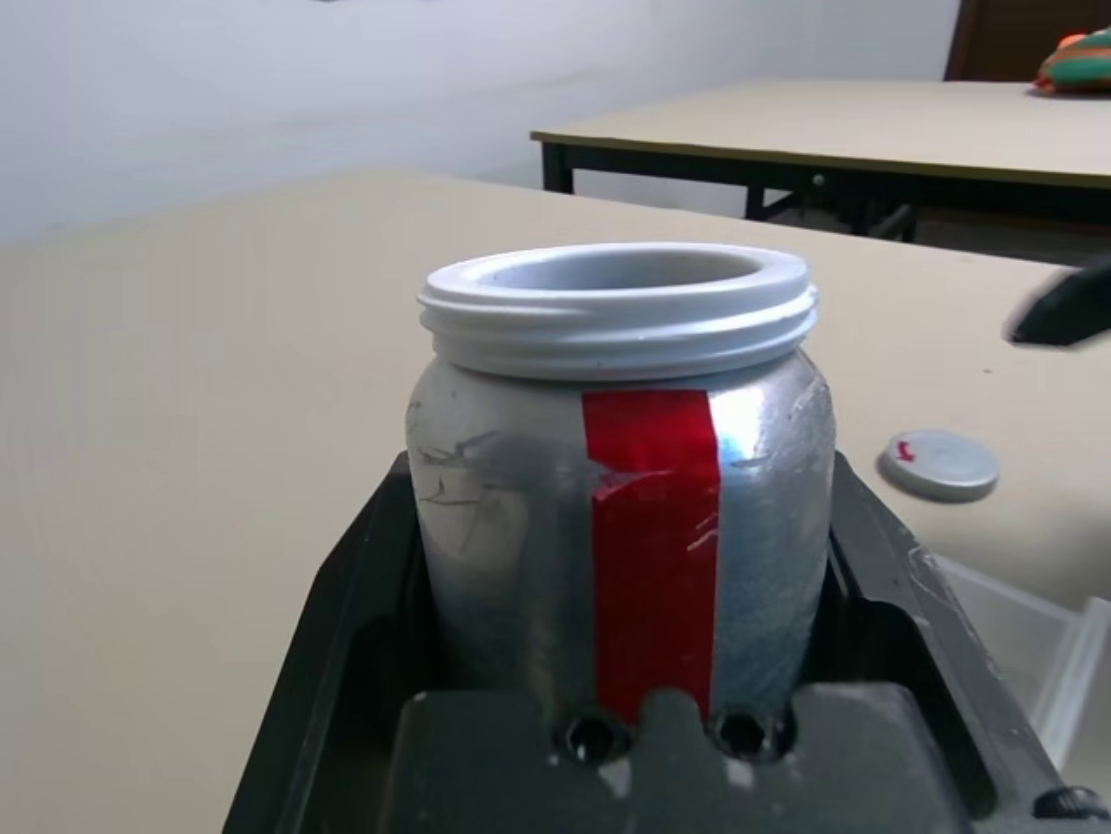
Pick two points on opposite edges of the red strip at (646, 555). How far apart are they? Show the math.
Actual size ≈ 1.3 cm
Endpoints: (594, 558), (715, 552)
Size in the image = √((715 − 594)² + (558 − 552)²) = 121 px
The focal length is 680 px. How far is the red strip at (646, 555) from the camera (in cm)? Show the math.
Distance = focal length × actual size ÷ size in the image = 680 × 1.3 ÷ 121 = 7.3 cm
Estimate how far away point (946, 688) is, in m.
0.067
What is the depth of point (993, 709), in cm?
6.5
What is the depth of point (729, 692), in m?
0.079
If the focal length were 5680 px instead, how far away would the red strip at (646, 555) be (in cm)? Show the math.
Distance = focal length × actual size ÷ size in the image = 5680 × 1.3 ÷ 121 = 61.0 cm
